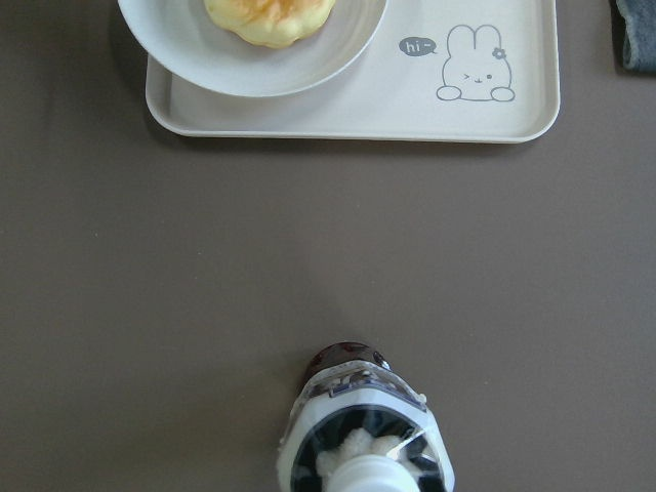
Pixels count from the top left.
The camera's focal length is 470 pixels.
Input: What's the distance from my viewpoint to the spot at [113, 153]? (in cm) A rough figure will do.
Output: About 35 cm.
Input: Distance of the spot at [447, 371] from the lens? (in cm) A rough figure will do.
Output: About 34 cm.
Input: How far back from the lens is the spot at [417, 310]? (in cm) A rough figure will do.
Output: About 34 cm.
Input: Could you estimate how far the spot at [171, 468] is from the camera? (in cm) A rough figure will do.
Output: About 33 cm.
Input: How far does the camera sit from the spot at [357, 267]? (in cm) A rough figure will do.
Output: About 35 cm.
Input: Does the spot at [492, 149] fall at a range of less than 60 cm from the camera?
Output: Yes.
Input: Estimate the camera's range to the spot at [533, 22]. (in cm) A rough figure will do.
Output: About 37 cm.
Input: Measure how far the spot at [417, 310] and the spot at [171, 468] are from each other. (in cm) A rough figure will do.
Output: About 20 cm.
